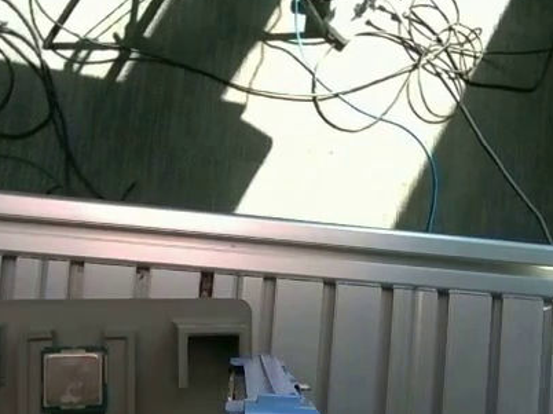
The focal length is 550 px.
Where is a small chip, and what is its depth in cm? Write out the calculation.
Location: (72, 387)
Endpoints: (43, 380), (103, 380)
Apparent span = 103 − 43 = 60 px
True span ≈ 3.3 cm
Depth = focal length × true span ÷ apparent span = 550 × 3.3 ÷ 60 = 30.2 cm
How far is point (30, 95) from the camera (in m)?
1.16
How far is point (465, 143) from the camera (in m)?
1.31
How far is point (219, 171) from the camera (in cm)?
121.6
